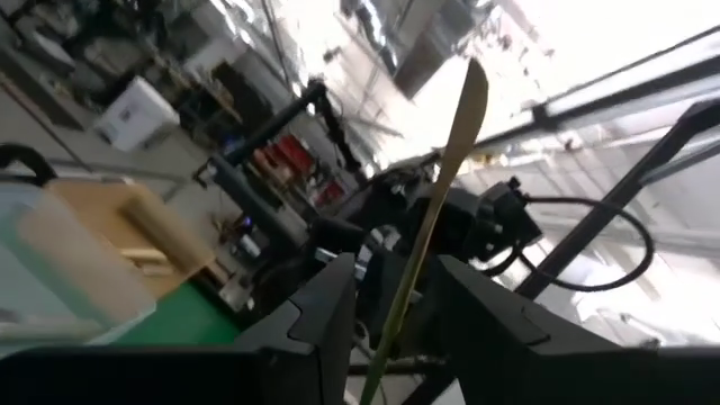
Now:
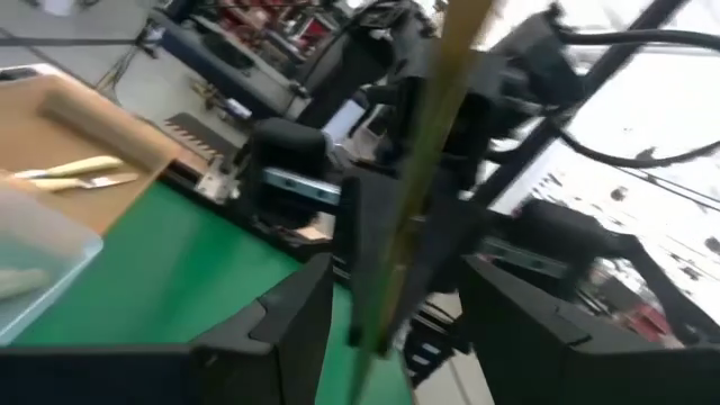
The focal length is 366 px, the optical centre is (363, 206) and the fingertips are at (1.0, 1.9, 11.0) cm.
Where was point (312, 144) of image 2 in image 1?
[356, 232]
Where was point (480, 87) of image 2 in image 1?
[466, 207]
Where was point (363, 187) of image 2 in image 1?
[386, 262]
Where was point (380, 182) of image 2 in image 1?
[399, 261]
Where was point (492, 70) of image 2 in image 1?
[473, 201]
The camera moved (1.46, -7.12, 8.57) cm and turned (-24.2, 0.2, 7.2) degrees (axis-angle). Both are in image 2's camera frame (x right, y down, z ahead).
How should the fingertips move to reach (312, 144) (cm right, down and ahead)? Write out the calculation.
Match in image 1: (356, 232)
Lens distortion: small
Corrected for the turn = (356, 232) rotated by (24.2, -0.2, -7.2) degrees = (348, 73)
Shift in y = 73 − 144 = -71 px
Pixels from centre = 73 − 206 = -133 px
Depth = (focal length × move down − pixels from centre × move ahead) / shift = (366 × (-7.12) − (-133) × 8.57) / (-71) = (-2605.92 − (-1139.81)) / (-71) = -1466.11 / (-71) = 20.6 cm
Right of the camera = (x − centre x) × depth / focal length = (312 − 363) × 20.6 / 366 = -2.9 cm
Down from the camera = (y − centre y) × depth / focal length = (144 − 206) × 20.6 / 366 = -3.5 cm
Offset = (right, down, depth) − fingertips = (-2.9, -3.5, 20.6) − (1.0, 1.9, 11.0) = (-3.9, -5.4, 9.6) cm
Would closing now pinch that exact spot? no
